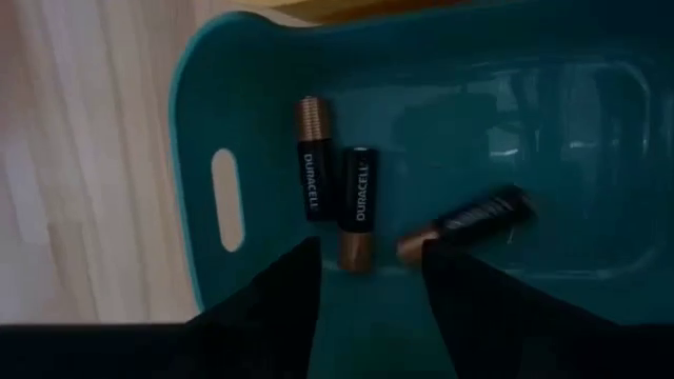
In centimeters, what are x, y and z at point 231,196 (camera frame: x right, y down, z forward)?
(-5.0, 0.2, 15.8)

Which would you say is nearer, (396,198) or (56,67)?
(396,198)

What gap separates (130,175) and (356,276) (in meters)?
0.125

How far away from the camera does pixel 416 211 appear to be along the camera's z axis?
0.437ft

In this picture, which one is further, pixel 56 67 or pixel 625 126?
pixel 56 67

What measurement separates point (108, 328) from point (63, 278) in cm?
21.9

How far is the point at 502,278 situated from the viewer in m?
0.075

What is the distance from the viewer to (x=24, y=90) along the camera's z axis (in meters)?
0.180

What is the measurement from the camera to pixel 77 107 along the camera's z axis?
17.3 cm

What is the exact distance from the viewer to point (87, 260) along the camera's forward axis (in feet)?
0.627

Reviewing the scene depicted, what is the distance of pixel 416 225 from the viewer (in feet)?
0.440

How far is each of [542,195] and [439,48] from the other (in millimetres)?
63

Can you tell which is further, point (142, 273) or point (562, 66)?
point (142, 273)

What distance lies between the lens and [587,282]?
119mm

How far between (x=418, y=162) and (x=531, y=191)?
0.135ft

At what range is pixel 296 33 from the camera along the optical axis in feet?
0.316

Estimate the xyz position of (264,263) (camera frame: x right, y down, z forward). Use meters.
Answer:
(-0.026, 0.025, 0.120)

